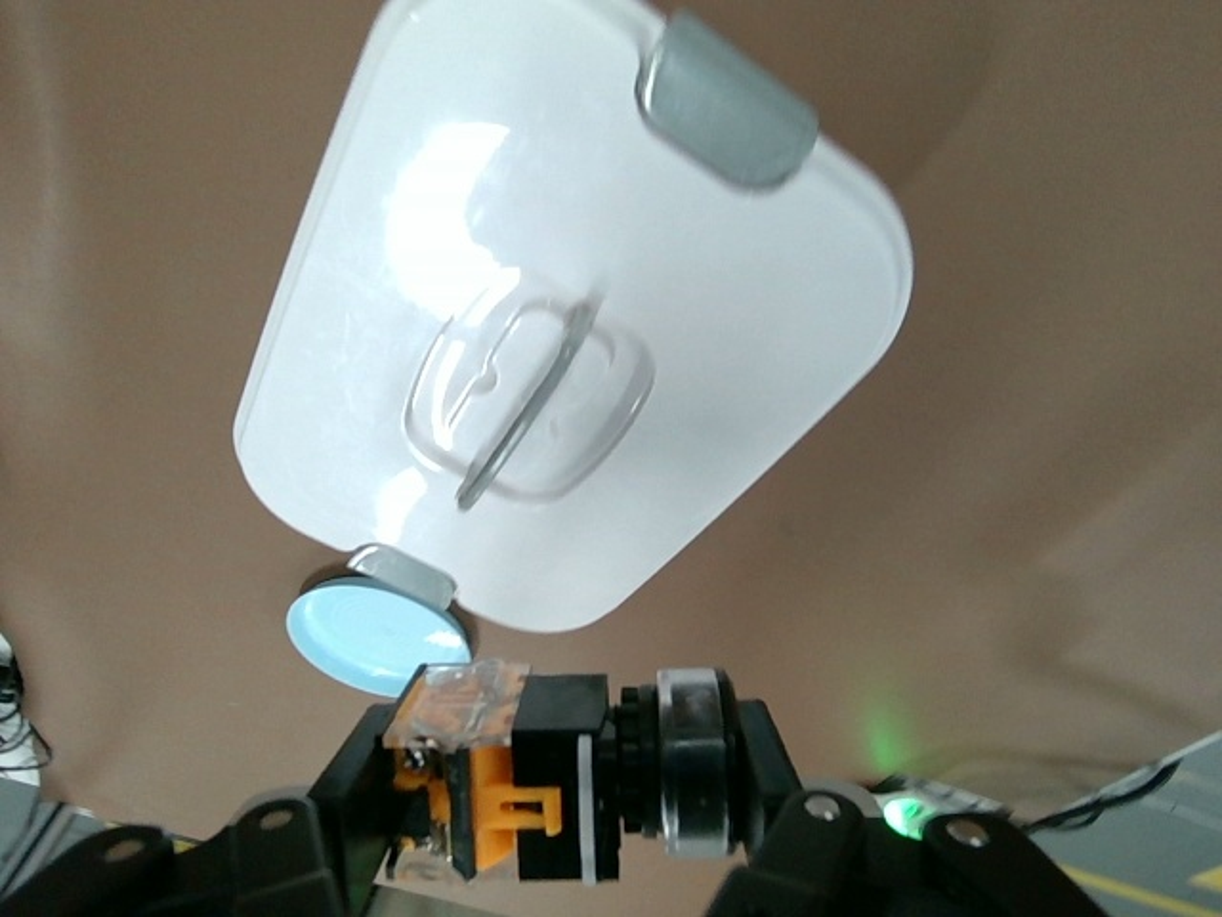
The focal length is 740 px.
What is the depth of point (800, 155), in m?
0.26
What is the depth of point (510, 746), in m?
0.13
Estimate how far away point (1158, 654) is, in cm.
65.8
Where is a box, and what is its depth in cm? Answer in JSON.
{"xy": [631, 230], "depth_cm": 28.8}
